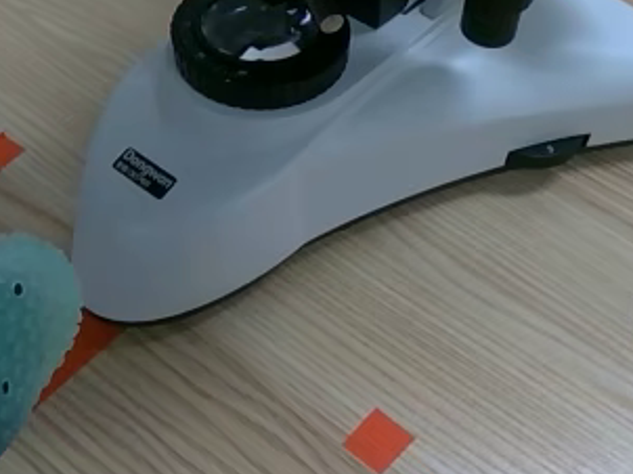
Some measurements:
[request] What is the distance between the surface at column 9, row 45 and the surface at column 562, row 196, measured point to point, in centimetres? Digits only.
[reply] 27.7
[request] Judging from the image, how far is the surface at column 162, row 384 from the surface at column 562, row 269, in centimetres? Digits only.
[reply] 17.2
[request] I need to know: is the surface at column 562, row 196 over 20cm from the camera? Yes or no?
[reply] Yes.
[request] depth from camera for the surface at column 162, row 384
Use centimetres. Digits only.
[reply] 31.4
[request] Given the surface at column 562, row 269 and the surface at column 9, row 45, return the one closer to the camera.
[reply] surface at column 562, row 269
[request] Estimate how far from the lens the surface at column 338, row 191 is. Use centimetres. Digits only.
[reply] 32.2
